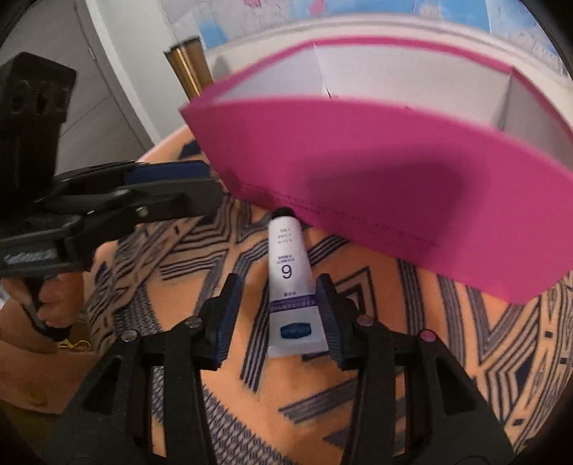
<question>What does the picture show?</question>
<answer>A black gripper is near a small white object with a 9 on it, beside a large open container on a patterned cloth.</answer>
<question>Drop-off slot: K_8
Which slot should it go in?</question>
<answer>It should go in slot K_8.</answer>
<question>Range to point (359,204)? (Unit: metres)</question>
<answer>0.118</answer>
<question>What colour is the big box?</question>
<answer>The big box is pink.</answer>
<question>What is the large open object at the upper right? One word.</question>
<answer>Box</answer>
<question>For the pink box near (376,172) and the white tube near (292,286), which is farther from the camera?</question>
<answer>white tube</answer>
